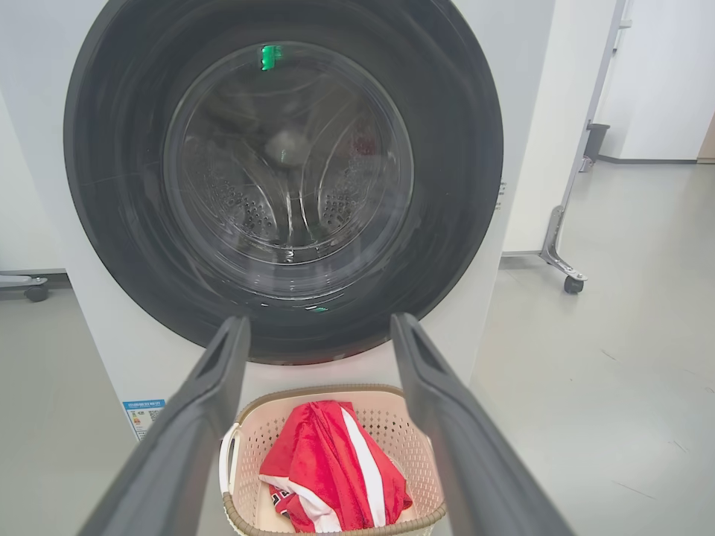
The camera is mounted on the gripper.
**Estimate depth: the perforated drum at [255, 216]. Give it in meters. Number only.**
0.490

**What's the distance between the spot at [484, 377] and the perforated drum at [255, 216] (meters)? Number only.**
0.691

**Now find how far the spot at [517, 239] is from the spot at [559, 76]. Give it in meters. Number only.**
0.486

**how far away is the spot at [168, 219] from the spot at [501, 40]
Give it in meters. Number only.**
0.430

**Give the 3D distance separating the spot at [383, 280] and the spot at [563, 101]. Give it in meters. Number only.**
0.954

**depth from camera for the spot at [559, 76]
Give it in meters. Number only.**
1.063

